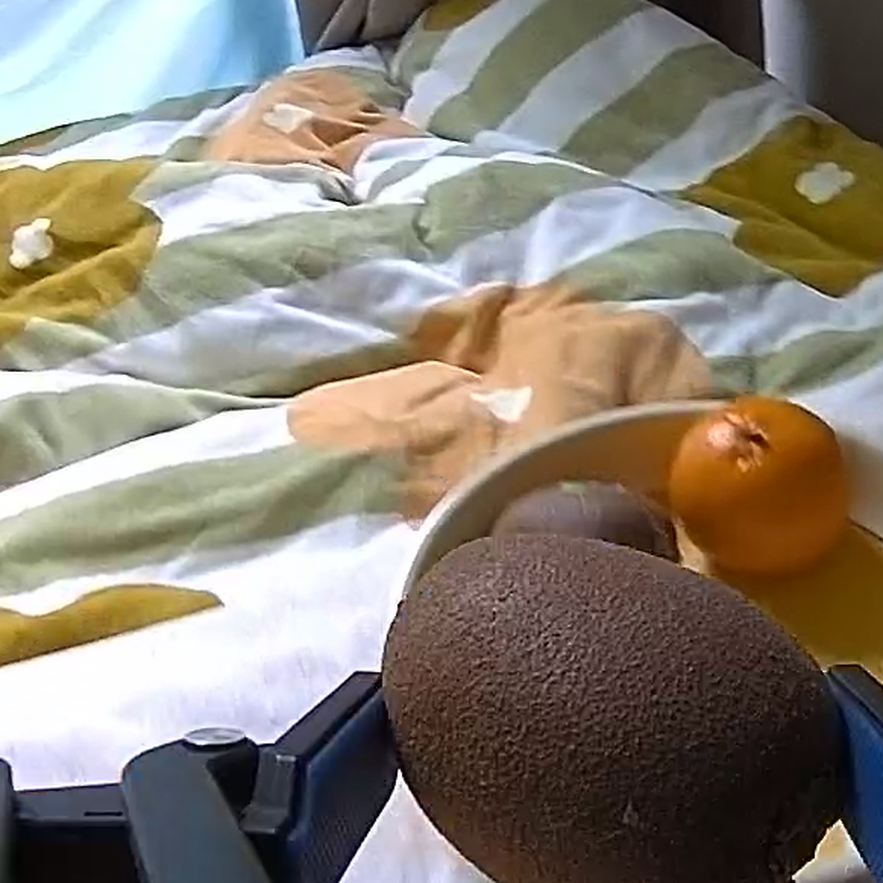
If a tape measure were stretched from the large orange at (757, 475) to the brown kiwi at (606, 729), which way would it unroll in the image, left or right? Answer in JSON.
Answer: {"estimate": "left"}
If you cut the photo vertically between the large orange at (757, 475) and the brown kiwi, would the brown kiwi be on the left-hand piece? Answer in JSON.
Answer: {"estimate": "yes"}
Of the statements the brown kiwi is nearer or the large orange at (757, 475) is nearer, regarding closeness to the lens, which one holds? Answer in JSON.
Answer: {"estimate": "the brown kiwi is nearer"}
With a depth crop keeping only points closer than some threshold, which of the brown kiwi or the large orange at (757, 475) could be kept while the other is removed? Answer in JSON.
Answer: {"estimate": "the brown kiwi"}
